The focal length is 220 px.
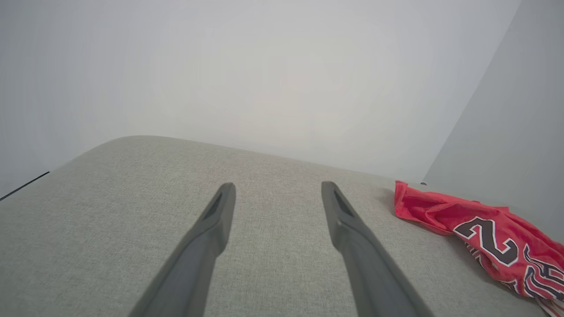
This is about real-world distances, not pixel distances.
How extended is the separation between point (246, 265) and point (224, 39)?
53.6 centimetres

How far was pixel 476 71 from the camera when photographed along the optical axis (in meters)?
0.591

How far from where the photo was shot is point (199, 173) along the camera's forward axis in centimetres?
37.2

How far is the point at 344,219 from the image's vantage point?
0.081 metres

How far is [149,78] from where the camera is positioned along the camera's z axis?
0.603m

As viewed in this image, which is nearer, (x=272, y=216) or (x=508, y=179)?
(x=272, y=216)

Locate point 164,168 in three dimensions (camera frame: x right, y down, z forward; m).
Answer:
(-0.198, 0.028, 0.369)

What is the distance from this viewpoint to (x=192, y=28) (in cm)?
54.4

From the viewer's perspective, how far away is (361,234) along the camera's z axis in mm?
74

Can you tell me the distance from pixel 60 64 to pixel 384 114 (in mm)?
951

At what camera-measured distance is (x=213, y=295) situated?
20.3 centimetres

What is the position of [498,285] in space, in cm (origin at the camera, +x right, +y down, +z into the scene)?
(29.2, 17.8, 26.9)

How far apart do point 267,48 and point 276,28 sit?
5.3 cm

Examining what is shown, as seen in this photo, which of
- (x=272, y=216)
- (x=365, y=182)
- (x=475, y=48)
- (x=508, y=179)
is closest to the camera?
(x=272, y=216)

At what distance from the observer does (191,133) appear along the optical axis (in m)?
0.679

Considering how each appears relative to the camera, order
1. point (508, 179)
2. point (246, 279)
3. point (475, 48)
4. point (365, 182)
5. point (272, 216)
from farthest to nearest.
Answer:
point (508, 179) > point (475, 48) > point (365, 182) > point (272, 216) > point (246, 279)

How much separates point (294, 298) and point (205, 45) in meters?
0.590

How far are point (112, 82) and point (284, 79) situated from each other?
0.495 metres

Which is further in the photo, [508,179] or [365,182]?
[508,179]

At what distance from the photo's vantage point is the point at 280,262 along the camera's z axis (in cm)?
24.3

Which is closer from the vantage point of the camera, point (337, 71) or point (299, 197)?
point (299, 197)

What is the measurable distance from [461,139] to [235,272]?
2.698ft

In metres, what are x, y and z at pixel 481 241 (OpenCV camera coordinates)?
(0.275, 0.122, 0.281)
